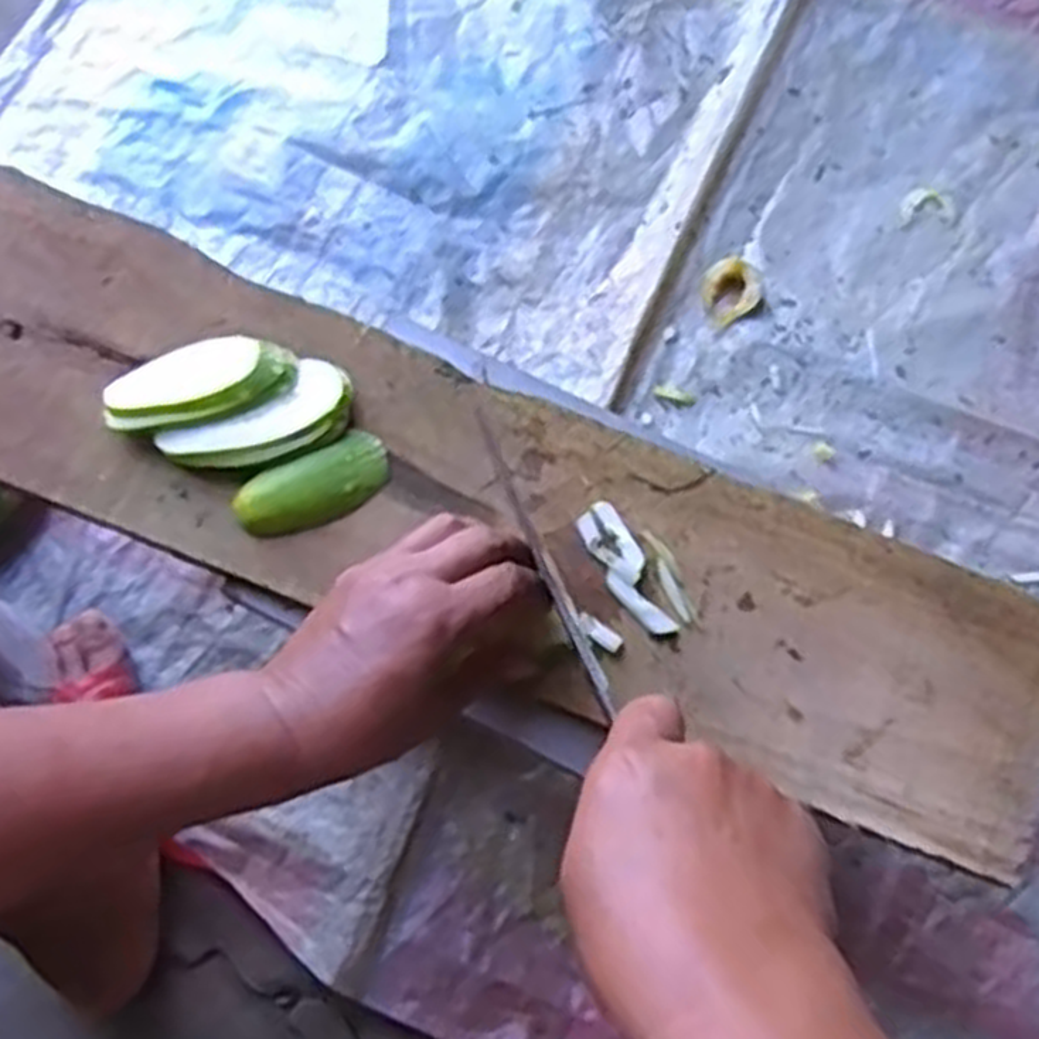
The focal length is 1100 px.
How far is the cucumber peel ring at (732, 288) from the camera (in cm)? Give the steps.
Opposite edges: (704, 307), (759, 274)
Actual span ~ 4.8 cm
Span in the image = sqrt((759 - 704)**2 + (307 - 274)**2) = 64 px
Distance from the camera = focal length * actual span / span in the image = 1100 * 4.8 / 64 = 82.5 cm
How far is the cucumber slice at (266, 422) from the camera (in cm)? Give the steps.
Opposite edges: (176, 463), (348, 376)
Actual span ~ 9.8 cm
Span in the image = sqrt((348 - 176)**2 + (463 - 376)**2) = 193 px
Distance from the camera = focal length * actual span / span in the image = 1100 * 9.8 / 193 = 55.9 cm
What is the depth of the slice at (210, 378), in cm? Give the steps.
Opposite edges: (103, 413), (294, 355)
Actual span ~ 10.3 cm
Span in the image = sqrt((294 - 103)**2 + (413 - 355)**2) = 200 px
Distance from the camera = focal length * actual span / span in the image = 1100 * 10.3 / 200 = 56.6 cm
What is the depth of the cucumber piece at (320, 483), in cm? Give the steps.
Opposite edges: (238, 522), (387, 452)
Actual span ~ 8.3 cm
Span in the image = sqrt((387 - 238)**2 + (522 - 452)**2) = 165 px
Distance from the camera = focal length * actual span / span in the image = 1100 * 8.3 / 165 = 55.3 cm
